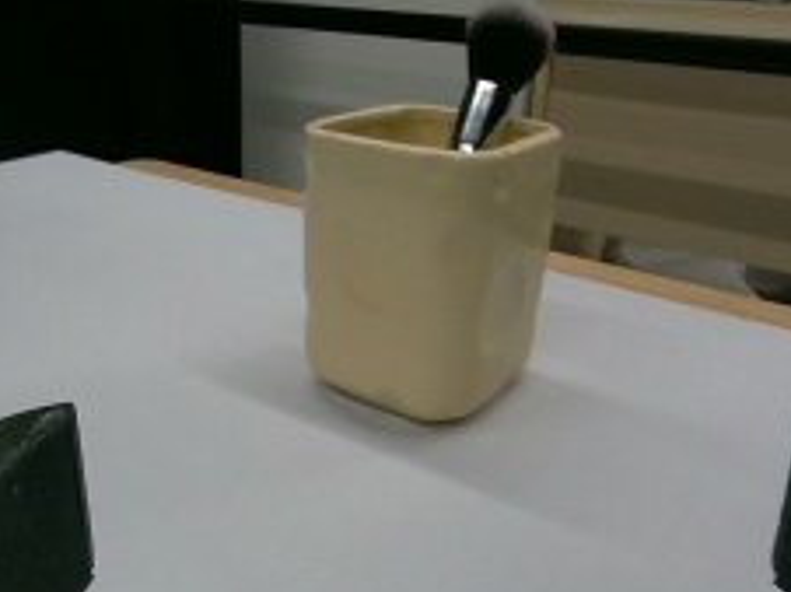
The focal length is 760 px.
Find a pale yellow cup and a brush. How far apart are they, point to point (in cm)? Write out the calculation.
Pale yellow cup: at (425, 215), depth: about 26.3 cm
Brush: at (509, 29), depth: about 29.0 cm
Difference across the image: about 8.5 cm
Depth difference = 29.0 - 26.3 = 2.7 cm
Straight-line distance = sqrt(difference across the image^2 + depth difference^2) = sqrt(8.5^2 + 2.7^2) = 8.9 cm
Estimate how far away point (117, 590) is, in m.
0.225
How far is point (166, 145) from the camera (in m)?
1.674
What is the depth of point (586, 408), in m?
0.330
